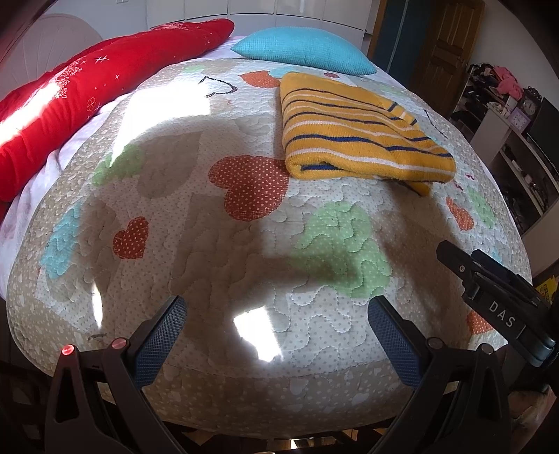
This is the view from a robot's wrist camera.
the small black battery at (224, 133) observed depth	can't see any small black battery
the folded yellow striped sweater at (363, 136) z distance from camera	18.7 cm
distance from camera to the quilted bed at (245, 244)	17.1 cm
